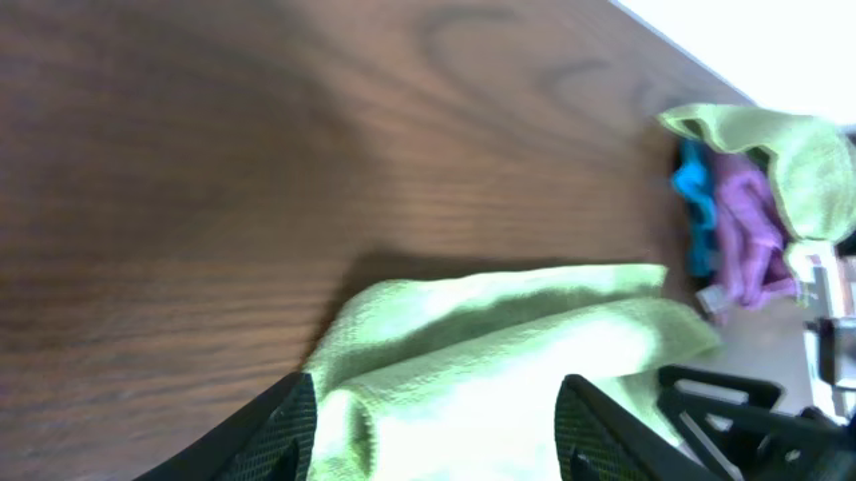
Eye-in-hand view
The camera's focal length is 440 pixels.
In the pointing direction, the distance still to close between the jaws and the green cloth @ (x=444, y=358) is 7cm.
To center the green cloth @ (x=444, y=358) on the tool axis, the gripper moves 1cm to the right and 5cm down.
